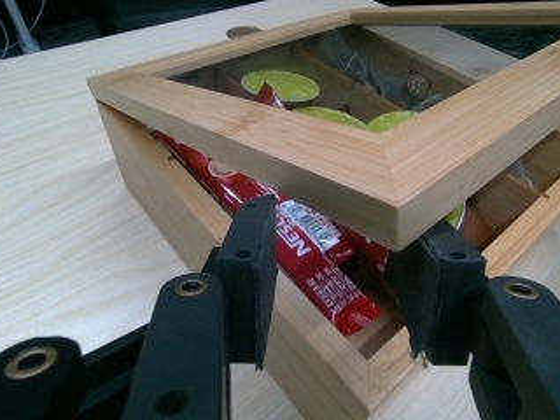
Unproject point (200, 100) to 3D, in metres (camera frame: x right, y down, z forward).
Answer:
(-0.034, -0.047, 0.165)

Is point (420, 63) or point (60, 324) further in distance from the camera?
point (420, 63)

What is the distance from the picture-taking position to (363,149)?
89mm

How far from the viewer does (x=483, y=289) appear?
6.9cm

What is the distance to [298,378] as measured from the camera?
16.2cm

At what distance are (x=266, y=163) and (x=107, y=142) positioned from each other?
0.275 meters

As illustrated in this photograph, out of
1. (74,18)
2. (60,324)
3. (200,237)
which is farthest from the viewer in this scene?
(74,18)

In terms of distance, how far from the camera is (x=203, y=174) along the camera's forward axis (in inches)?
7.70

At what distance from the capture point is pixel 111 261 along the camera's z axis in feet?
0.807

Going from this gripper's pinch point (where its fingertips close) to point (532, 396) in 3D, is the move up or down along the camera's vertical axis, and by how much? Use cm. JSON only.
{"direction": "down", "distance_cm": 1.7}

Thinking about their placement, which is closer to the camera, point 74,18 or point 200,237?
point 200,237

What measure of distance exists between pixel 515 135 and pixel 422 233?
0.039 metres

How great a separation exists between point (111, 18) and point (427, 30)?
106.4 centimetres

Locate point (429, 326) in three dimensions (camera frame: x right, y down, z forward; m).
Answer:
(0.030, 0.023, 0.073)

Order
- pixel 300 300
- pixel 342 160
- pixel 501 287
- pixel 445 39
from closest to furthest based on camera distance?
pixel 501 287 < pixel 342 160 < pixel 300 300 < pixel 445 39

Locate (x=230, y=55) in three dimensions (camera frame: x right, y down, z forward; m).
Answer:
(-0.035, -0.109, 0.269)

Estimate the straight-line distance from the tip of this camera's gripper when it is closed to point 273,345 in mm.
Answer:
79

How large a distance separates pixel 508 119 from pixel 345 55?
8.89 inches

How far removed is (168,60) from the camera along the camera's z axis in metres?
0.254

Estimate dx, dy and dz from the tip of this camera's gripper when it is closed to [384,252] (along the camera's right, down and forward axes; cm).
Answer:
(3.4, 1.3, 6.9)

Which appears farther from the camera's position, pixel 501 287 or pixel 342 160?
pixel 342 160

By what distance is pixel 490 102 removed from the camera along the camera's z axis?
104 millimetres

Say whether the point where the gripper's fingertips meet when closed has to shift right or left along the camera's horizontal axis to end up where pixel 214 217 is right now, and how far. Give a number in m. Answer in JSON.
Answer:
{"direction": "left", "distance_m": 0.046}

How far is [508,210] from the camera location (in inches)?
8.17

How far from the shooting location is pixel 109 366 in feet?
0.212

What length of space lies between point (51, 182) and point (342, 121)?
8.65 inches

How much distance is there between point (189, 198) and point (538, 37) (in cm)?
20.4
